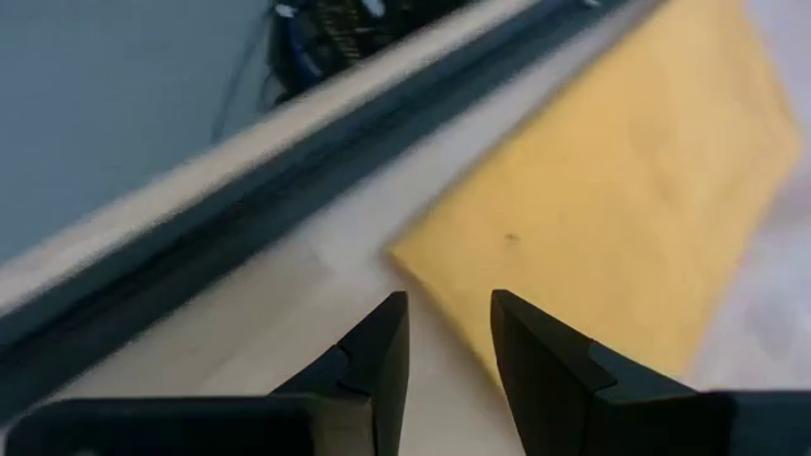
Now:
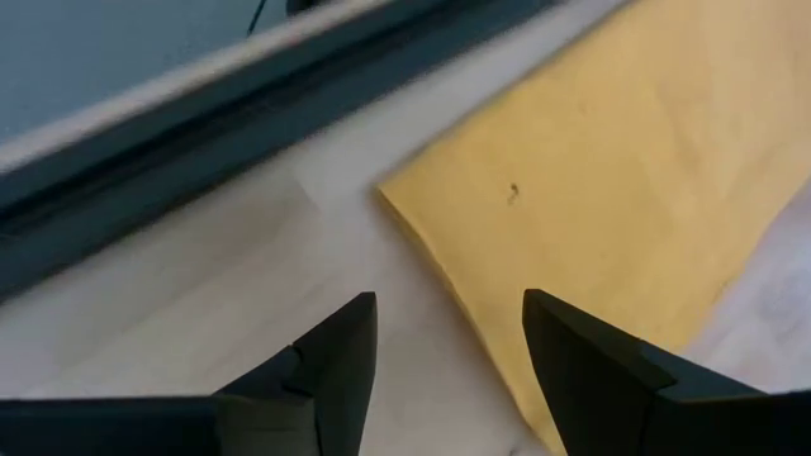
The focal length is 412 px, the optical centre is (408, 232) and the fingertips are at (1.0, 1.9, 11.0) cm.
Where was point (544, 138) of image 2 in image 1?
[534, 188]
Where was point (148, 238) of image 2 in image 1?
[187, 317]
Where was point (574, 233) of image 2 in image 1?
[569, 271]
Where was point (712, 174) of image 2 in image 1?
[686, 205]
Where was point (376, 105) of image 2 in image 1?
[381, 175]
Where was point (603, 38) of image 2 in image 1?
[579, 90]
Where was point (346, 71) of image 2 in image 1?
[351, 149]
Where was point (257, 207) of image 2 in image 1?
[281, 279]
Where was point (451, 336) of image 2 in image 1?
[470, 380]
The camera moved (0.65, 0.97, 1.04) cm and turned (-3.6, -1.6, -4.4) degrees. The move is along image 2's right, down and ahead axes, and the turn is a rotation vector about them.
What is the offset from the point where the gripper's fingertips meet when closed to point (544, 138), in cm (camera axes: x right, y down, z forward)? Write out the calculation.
Match in image 1: (534, 188)
Lens distortion: small
Without the rotation = (534, 188) rotated by (3.6, 1.6, 4.4) degrees = (552, 172)
Parallax in y = 172 - 138 = 34 px
Pixels from centre = 172 - 232 = -60 px
Depth = (focal length * move down - pixels from centre * move ahead) / parallax = (412 * 0.97 - (-60) * 1.04) / 34 = (399.64 - (-62.4)) / 34 = 462.04 / 34 = 13.6 cm
Right of the camera = (x - centre x) * depth / focal length = (544 - 408) * 13.6 / 412 = 4.5 cm
Down from the camera = (y - centre y) * depth / focal length = (138 - 232) * 13.6 / 412 = -3.1 cm
Offset = (right, down, depth) - fingertips = (4.5, -3.1, 13.6) - (1.0, 1.9, 11.0) = (3.5, -5.0, 2.6) cm
Between the fingers? no
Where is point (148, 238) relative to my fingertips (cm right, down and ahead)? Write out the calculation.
Match in image 1: (187, 317)
Lens distortion: small
Without the rotation = (187, 317) rotated by (3.6, 1.6, 4.4) degrees = (199, 273)
Parallax in x = 199 - 148 = 51 px
Pixels from centre = 199 - 408 = -209 px
Depth = (focal length * move right - pixels from centre * move ahead) / parallax = (412 * 0.65 - (-209) * 1.04) / 51 = (267.8 - (-217.36)) / 51 = 485.16 / 51 = 9.5 cm
Right of the camera = (x - centre x) * depth / focal length = (148 - 408) * 9.5 / 412 = -6.0 cm
Down from the camera = (y - centre y) * depth / focal length = (238 - 232) * 9.5 / 412 = 0.1 cm
Offset = (right, down, depth) - fingertips = (-6.0, 0.1, 9.5) - (1.0, 1.9, 11.0) = (-7.0, -1.8, -1.5) cm
Between the fingers? no
